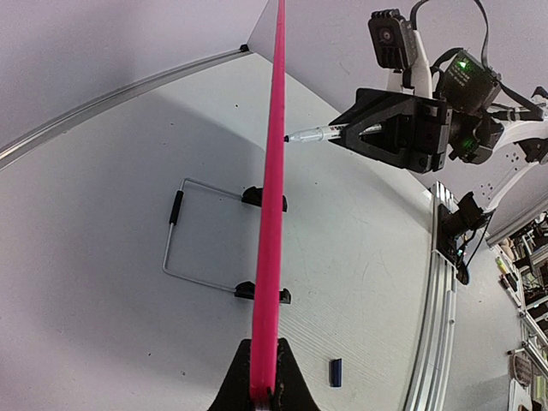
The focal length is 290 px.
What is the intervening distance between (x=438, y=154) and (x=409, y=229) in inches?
17.65

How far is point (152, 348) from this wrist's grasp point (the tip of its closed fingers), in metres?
0.257

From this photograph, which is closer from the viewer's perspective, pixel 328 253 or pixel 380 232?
pixel 328 253

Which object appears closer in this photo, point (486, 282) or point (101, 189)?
point (101, 189)

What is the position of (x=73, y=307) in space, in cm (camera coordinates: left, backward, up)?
(22.0, -26.7, -12.2)

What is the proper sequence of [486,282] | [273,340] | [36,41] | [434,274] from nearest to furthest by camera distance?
[273,340], [36,41], [434,274], [486,282]

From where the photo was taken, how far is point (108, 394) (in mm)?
230

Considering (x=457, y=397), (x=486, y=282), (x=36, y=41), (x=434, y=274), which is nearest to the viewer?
(x=36, y=41)

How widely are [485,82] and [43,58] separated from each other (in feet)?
1.870

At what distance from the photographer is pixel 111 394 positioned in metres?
0.232

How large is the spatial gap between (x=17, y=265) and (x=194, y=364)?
246 mm

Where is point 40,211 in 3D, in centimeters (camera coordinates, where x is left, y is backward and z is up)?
(29.9, -30.6, -1.4)

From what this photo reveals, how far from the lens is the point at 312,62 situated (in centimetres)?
79.1

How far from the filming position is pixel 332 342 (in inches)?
14.94

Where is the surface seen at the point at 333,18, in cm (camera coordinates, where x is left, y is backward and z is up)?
(-18.6, -68.9, 50.6)

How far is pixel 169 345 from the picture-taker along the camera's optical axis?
29.4 centimetres

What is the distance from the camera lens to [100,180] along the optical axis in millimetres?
374

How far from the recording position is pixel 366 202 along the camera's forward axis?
0.608m

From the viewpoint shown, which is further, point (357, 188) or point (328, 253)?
point (357, 188)

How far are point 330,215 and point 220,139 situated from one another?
0.247m

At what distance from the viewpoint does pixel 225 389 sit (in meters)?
0.063

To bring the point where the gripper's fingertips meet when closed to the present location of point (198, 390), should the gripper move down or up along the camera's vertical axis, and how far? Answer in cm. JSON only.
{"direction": "down", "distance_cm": 16.1}

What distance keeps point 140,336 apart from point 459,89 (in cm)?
44.1

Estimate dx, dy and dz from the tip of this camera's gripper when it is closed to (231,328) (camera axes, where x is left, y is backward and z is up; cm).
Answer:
(4.4, -24.4, -10.7)

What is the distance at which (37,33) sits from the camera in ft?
0.885

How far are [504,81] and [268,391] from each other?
2.865ft

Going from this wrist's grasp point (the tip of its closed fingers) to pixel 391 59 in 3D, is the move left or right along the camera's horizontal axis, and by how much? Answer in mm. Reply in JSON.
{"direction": "right", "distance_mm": 112}
